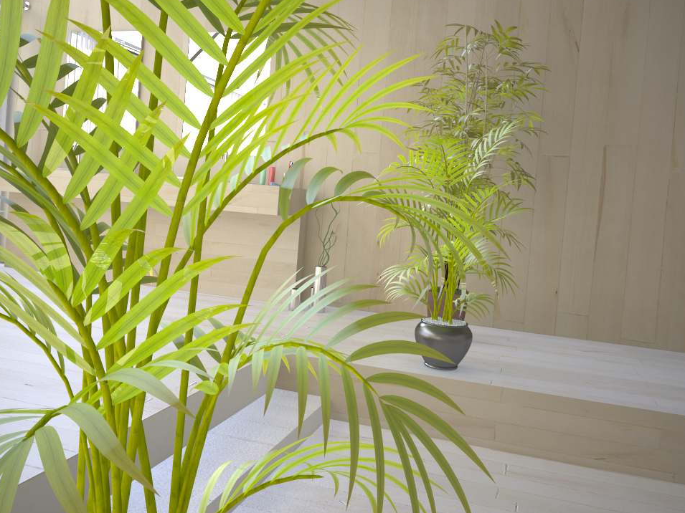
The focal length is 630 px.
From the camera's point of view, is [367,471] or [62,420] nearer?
[62,420]

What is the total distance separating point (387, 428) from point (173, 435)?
1.03m

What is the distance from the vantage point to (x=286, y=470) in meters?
0.80

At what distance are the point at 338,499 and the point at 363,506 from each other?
9 centimetres

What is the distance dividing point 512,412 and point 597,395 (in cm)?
36

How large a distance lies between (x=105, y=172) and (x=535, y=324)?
326cm

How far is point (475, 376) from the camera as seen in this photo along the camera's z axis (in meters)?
2.80

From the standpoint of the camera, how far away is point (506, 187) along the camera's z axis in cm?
392

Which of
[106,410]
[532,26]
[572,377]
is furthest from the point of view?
[532,26]

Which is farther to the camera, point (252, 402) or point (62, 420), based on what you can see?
point (252, 402)

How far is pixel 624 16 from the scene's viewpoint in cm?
366

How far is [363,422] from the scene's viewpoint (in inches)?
112

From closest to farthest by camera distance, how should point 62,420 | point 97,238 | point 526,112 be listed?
point 97,238 < point 62,420 < point 526,112

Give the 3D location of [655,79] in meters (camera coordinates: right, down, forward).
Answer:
(1.82, -1.03, 3.63)

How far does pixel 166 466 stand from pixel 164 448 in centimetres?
6

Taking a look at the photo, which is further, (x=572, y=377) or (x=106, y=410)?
(x=572, y=377)

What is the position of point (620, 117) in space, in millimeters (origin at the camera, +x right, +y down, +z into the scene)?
(1640, -818, 3705)

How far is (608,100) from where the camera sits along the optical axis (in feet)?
12.2

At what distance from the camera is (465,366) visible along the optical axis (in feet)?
9.72

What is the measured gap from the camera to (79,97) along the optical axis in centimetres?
53

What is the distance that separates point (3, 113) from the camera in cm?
481

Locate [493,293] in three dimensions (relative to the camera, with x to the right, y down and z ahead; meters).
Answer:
(0.94, 0.23, 3.98)

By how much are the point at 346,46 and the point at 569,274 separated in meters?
2.05
